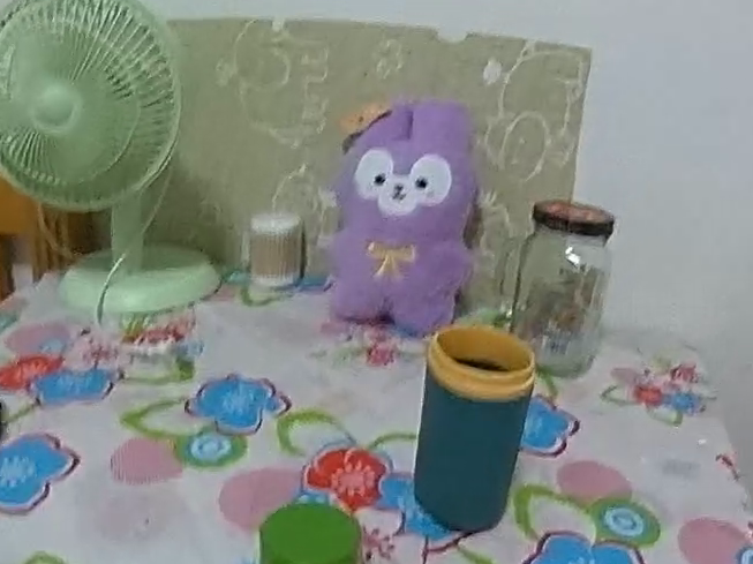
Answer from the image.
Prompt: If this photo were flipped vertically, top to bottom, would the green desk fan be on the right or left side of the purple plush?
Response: left

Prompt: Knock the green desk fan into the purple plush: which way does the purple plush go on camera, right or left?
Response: right

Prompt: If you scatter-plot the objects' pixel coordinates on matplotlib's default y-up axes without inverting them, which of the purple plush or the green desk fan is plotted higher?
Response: the purple plush

